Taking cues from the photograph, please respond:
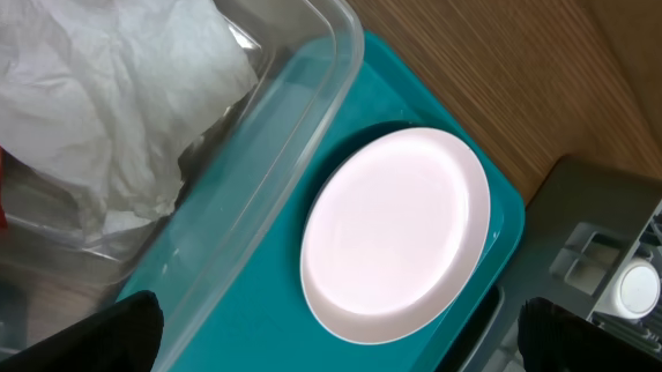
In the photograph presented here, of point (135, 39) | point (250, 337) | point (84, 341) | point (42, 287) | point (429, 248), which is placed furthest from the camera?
point (429, 248)

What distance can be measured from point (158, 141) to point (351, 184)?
0.139 m

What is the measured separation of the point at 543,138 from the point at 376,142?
0.220 meters

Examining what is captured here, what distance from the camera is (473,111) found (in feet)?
1.090

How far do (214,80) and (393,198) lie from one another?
167mm

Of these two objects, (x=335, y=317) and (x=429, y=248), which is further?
(x=429, y=248)

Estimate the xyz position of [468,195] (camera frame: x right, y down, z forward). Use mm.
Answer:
(125, 9, 337)

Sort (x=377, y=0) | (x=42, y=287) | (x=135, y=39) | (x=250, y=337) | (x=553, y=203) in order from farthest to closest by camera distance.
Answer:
(x=553, y=203) > (x=250, y=337) > (x=377, y=0) > (x=42, y=287) > (x=135, y=39)

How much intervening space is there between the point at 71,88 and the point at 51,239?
100 mm

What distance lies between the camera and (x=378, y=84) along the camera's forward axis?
28.0 cm

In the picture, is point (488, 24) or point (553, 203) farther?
point (553, 203)

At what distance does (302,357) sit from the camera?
1.046ft

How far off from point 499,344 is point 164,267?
0.306 meters

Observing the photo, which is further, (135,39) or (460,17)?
(460,17)

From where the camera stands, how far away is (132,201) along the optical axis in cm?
20.1

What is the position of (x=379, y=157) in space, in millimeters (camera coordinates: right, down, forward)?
(38, -22, 292)

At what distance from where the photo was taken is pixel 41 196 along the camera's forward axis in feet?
0.681

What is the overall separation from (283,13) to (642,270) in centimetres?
38.0

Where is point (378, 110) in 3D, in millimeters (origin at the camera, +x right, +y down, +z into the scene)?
(37, -58, 286)

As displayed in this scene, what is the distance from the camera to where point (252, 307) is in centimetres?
28.5

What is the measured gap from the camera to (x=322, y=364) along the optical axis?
1.084 feet

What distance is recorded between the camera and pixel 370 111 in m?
0.283

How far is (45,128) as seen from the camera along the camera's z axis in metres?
0.167
